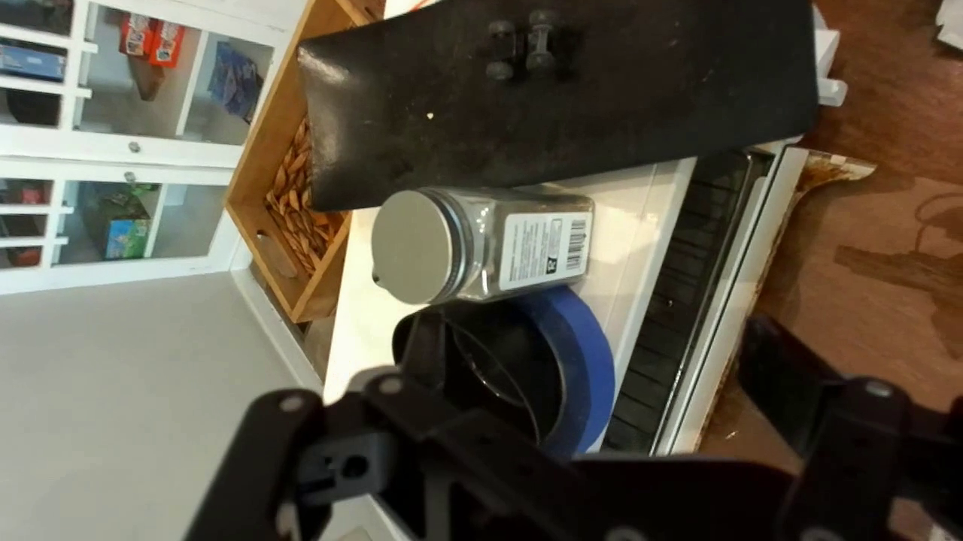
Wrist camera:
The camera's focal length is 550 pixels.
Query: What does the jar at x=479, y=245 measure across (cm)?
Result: About 4.4 cm.
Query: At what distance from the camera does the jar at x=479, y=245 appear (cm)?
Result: I'd estimate 20.6 cm.
